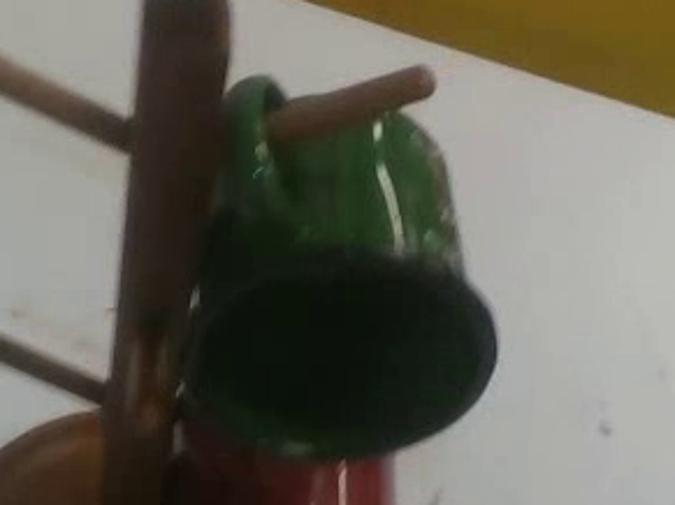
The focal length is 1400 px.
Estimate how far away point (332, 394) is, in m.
0.432
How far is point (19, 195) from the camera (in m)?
0.718
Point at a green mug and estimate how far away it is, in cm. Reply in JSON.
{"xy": [346, 339], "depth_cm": 43.9}
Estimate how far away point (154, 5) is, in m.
0.344
